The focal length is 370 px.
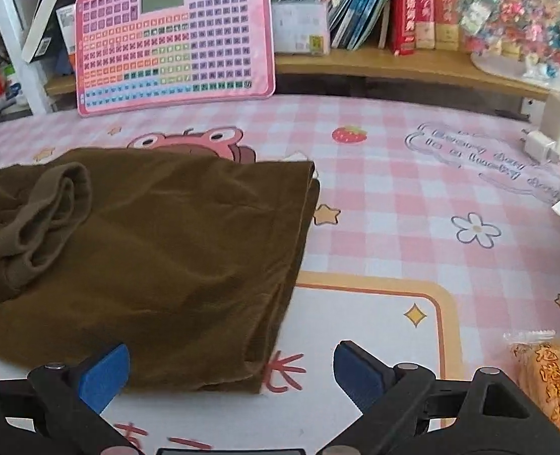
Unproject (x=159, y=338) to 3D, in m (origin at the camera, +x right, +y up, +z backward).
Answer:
(-0.069, -0.064, -0.203)

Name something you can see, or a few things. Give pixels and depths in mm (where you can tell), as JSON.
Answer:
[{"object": "white charger", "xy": [539, 145], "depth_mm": 342}, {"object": "yellow snack packet", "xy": [544, 375]}]

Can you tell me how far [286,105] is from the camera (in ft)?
1.523

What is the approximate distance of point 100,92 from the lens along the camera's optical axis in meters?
0.507

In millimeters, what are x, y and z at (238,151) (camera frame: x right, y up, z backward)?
(-42, 79, -385)

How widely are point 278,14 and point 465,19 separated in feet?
0.851

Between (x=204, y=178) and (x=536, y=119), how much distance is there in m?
0.687

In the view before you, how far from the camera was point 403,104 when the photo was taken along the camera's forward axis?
45.3 cm

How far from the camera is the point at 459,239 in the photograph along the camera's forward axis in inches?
10.62

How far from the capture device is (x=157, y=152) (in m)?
0.335

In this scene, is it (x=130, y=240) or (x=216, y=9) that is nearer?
(x=130, y=240)

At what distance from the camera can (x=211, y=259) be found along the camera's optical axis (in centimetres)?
25.0

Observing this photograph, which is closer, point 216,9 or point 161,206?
point 161,206

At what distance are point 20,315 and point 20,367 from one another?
0.128 ft

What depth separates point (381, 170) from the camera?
34.3cm

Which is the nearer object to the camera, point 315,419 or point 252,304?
point 315,419

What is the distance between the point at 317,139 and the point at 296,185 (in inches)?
4.96

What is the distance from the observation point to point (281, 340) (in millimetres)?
216
